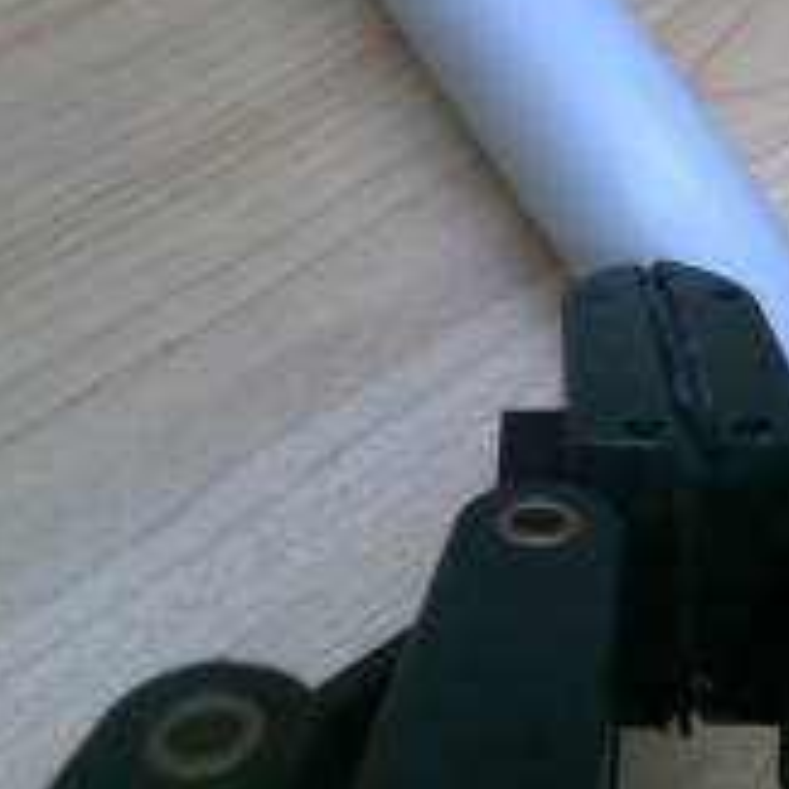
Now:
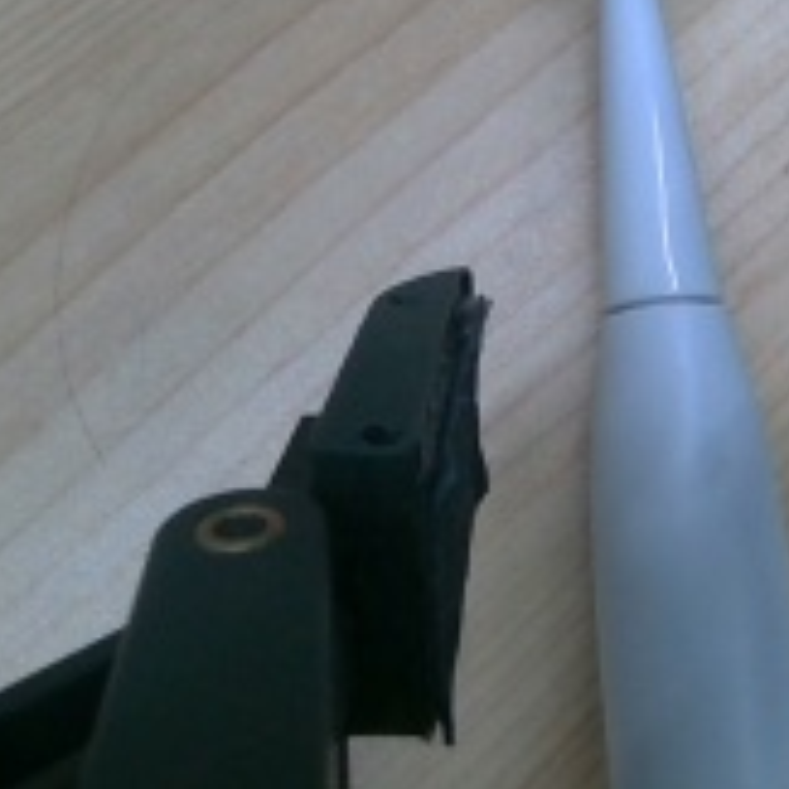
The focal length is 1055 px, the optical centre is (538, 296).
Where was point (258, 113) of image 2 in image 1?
out of view
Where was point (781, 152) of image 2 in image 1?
out of view
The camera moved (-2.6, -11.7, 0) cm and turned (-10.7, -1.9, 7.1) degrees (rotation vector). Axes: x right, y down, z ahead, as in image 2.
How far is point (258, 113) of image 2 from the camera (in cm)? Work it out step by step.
Same point in image 1: out of view, so can't triangulate
Depth by eye ~ 15.4 cm
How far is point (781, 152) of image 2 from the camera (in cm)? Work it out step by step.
Same point in image 1: out of view, so can't triangulate
Depth by eye ~ 15.4 cm
